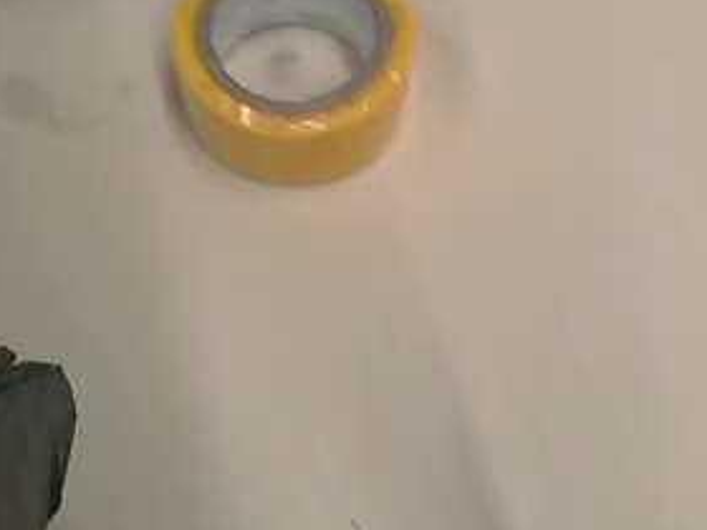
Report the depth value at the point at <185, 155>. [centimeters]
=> 18.7
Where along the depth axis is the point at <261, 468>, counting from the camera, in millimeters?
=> 163
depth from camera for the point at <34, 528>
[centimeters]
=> 8.9
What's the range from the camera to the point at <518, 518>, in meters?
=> 0.161
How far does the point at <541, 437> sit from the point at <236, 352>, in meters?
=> 0.054
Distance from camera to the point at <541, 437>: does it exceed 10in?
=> No
